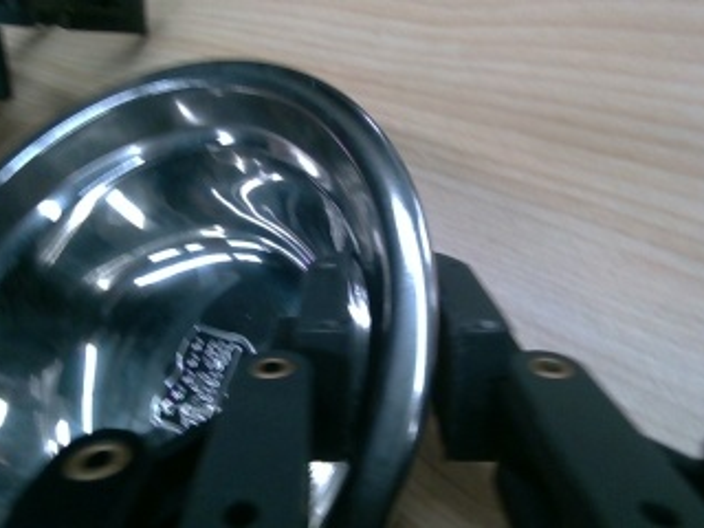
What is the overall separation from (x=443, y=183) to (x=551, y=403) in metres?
0.083

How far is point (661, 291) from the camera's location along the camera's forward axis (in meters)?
0.103

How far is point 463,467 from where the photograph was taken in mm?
100

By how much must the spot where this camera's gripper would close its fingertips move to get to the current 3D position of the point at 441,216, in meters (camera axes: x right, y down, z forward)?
(0.017, -0.019, 0.016)

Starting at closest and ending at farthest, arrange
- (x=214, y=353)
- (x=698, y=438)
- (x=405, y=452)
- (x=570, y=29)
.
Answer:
(x=405, y=452), (x=698, y=438), (x=214, y=353), (x=570, y=29)

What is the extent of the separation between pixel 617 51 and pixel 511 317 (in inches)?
3.32

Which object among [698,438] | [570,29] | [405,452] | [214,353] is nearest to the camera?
[405,452]

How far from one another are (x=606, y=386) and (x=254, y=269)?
0.089 m

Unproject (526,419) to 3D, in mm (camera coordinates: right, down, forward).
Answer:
(22, 20, 61)

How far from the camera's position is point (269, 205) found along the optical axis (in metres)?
0.130

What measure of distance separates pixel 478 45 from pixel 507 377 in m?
0.121

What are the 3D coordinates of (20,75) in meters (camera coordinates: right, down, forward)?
(-0.178, -0.101, 0.252)

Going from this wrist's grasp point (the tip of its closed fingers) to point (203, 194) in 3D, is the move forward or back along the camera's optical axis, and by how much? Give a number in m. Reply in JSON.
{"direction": "forward", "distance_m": 0.029}

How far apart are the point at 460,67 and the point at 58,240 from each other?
138 mm

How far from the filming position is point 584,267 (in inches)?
4.34

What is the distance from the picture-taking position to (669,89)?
12.3cm

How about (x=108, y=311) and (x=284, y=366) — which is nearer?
(x=284, y=366)

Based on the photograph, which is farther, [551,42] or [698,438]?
[551,42]

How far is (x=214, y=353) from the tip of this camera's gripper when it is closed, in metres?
0.046

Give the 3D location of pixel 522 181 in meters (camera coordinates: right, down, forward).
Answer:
(0.045, -0.022, 0.126)

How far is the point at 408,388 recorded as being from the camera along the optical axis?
67 millimetres

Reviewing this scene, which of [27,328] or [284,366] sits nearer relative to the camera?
[284,366]

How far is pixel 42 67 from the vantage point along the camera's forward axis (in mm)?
249

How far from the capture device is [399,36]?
16.7 centimetres

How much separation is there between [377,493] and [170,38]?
225mm

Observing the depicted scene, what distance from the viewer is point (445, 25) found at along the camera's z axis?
0.531 ft

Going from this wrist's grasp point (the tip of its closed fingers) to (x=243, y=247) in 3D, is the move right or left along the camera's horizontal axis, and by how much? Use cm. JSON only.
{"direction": "left", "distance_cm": 3.8}
